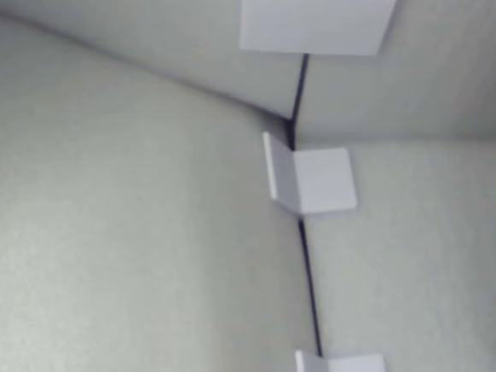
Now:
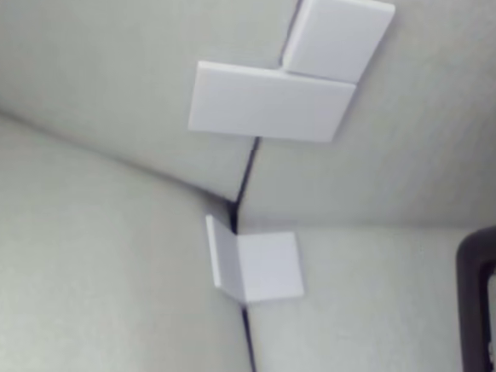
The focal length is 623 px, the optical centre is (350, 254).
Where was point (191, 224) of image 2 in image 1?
[249, 142]
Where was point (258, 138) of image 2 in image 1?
[307, 55]
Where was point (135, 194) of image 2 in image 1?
[195, 113]
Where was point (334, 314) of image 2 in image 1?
[385, 225]
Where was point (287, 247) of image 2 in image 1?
[341, 161]
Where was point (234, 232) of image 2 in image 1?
[291, 148]
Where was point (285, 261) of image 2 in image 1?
[339, 175]
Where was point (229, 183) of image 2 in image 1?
[283, 100]
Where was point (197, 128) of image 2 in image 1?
[247, 47]
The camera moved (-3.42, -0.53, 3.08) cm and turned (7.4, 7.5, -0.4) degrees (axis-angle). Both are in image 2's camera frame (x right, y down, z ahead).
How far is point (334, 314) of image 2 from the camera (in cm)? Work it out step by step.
Match in image 1: (385, 225)
Lens distortion: small
With the camera's turn undone = (385, 225) rotated by (-7.4, -7.5, 0.4) degrees = (303, 306)
Parallax in x = 303 - 334 = -31 px
Pixels from centre = 303 - 350 = -47 px
Depth = (focal length * move right - pixels from centre * move ahead) / parallax = (623 * (-3.42) - (-47) * 3.08) / (-31) = (-2130.66 - (-144.76)) / (-31) = -1985.9 / (-31) = 64.1 cm
